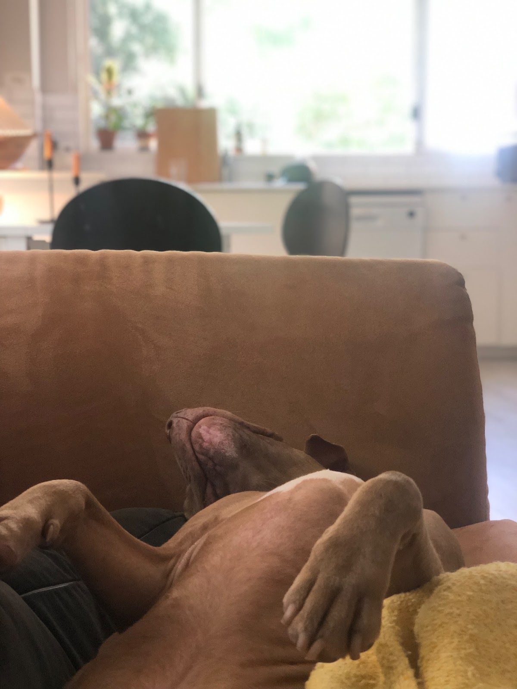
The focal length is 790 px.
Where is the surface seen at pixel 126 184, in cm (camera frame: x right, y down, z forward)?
(-34, -41, 203)

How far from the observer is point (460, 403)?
1189 mm

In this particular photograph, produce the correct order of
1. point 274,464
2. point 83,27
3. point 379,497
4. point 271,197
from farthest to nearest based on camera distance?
point 83,27, point 271,197, point 274,464, point 379,497

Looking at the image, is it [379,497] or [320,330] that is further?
[320,330]

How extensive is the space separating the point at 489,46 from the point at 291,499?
531 centimetres

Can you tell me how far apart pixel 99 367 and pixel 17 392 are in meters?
0.12

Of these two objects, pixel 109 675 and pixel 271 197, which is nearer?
pixel 109 675

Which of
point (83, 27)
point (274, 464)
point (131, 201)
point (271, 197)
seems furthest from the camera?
point (83, 27)

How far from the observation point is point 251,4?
5.36m

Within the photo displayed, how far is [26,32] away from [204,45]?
1205mm

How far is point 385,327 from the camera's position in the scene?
3.90 feet

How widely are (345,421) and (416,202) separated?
159 inches

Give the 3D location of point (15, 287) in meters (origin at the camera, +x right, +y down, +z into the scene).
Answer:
(-0.35, -0.08, 1.14)

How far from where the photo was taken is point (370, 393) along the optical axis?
3.80 ft

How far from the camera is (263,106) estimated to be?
18.0ft

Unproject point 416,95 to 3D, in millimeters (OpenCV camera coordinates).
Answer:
(1107, -1742, 5504)

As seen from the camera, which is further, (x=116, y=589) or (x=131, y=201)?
(x=131, y=201)

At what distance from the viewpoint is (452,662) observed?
2.16ft

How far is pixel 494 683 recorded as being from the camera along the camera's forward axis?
0.65m

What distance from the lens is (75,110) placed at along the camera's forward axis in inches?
202

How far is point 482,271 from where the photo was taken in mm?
5090

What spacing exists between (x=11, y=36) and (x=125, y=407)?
4353mm

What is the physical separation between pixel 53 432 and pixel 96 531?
322 mm
